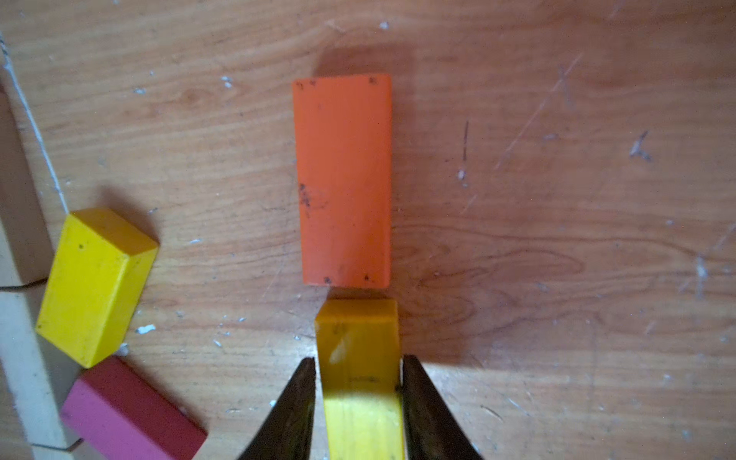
(1) In the picture from the camera on the wrist, what's the up/down difference between the yellow block @ (105, 254) and the gripper's direction line? Roughly is fine.
Solution: 3 cm up in the wrist view.
(2) What's the vertical misalignment between the gripper heading and the orange block @ (341, 106), seen in the wrist cam? Roughly is fine.
Solution: 8 cm up in the wrist view.
(3) how much sideways and how much vertical for the gripper to target the printed plain block @ (116, 411)
Roughly is fine.
Solution: 11 cm left and 3 cm down in the gripper frame.
(4) gripper has to go left to reach the yellow block @ (105, 254)? (yes/no)
Solution: yes
(5) How far forward, along the gripper's axis, is the yellow block @ (105, 254) from the tips of the jaws? Roughly is fine.
Solution: Approximately 2 cm.
(6) Along the approach axis only, how far from the fingertips to the orange block @ (341, 106)? Roughly is fine.
Solution: 2 cm more.
